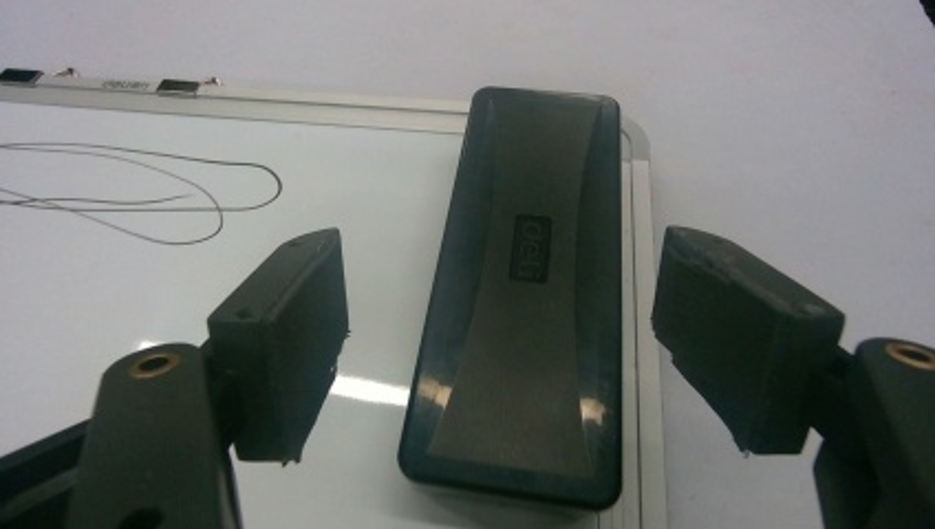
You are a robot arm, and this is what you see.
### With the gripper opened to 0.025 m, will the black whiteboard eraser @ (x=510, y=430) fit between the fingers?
Nope

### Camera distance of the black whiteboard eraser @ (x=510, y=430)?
11.0 cm

